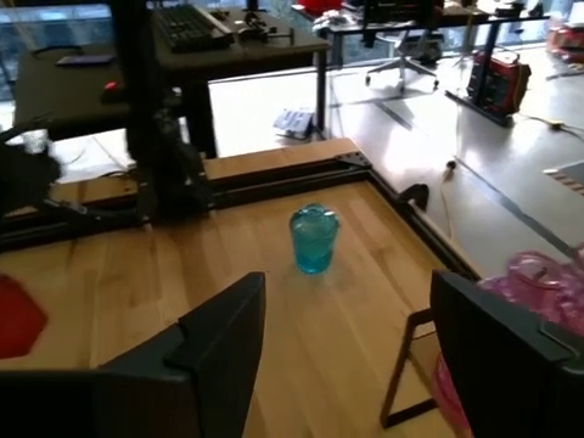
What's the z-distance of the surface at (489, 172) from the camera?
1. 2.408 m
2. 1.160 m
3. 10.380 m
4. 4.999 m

1

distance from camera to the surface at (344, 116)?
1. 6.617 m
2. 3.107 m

2

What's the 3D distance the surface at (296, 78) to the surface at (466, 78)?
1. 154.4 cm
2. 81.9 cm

1

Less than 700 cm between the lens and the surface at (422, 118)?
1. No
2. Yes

2

